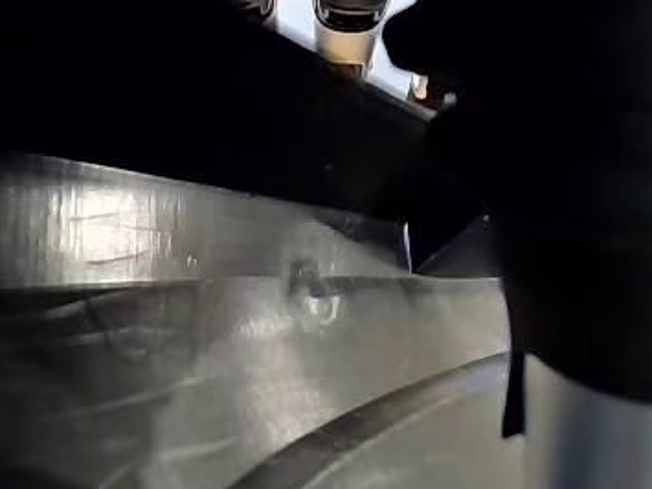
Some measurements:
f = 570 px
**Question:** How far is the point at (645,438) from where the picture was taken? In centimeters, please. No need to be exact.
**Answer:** 7 cm

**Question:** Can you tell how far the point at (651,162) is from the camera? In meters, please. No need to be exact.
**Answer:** 0.06 m

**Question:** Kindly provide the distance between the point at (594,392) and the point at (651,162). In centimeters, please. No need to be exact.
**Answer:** 3 cm

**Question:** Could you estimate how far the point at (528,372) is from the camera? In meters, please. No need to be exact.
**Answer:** 0.08 m

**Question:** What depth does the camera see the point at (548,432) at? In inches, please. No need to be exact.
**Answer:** 3 in

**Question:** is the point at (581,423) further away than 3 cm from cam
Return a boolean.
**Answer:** true

